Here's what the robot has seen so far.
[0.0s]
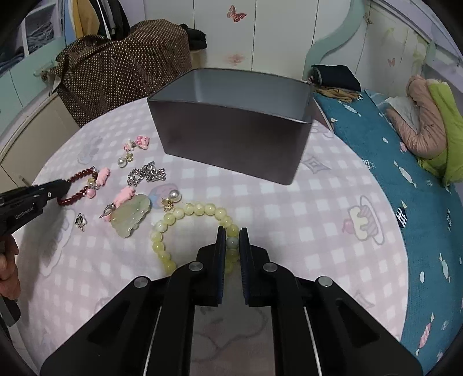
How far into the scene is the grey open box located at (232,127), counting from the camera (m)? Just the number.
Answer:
0.130
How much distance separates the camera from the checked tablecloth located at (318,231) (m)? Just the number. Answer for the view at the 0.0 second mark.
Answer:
0.132
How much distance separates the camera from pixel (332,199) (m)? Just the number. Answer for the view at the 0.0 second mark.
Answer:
0.149
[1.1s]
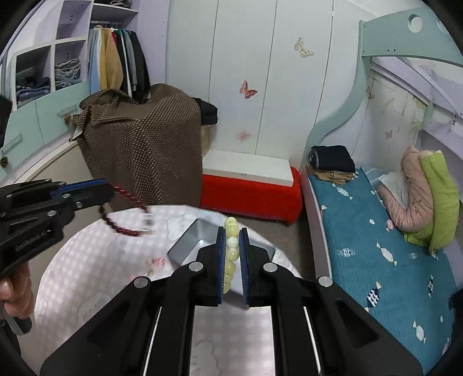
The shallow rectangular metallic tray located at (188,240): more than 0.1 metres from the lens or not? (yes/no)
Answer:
yes
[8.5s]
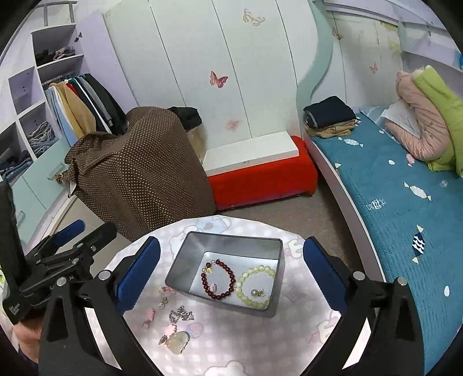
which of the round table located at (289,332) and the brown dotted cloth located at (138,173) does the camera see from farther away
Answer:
brown dotted cloth
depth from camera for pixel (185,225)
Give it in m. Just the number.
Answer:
0.373
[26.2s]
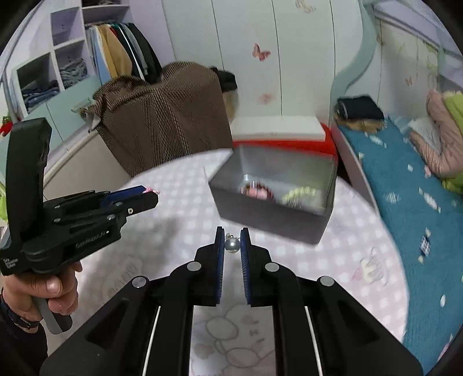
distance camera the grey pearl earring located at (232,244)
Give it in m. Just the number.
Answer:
0.121
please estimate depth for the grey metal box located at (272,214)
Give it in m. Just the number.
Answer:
0.189
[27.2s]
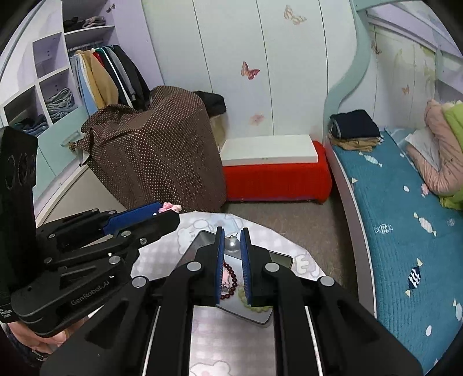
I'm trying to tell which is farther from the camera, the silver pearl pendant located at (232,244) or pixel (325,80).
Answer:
pixel (325,80)
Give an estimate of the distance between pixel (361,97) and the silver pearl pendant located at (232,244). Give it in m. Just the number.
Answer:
1.349
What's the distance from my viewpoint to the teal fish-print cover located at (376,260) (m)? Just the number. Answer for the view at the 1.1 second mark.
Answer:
0.576
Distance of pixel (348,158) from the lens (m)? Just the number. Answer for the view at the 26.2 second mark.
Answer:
0.831
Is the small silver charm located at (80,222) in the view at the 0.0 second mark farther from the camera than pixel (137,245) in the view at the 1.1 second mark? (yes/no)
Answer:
no
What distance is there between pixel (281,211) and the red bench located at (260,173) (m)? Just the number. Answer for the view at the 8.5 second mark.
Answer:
0.326
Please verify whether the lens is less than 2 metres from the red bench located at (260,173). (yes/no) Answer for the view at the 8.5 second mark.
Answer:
yes
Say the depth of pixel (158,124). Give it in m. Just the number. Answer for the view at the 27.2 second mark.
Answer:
0.625
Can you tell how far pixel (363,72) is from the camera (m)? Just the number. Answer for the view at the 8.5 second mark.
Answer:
0.844
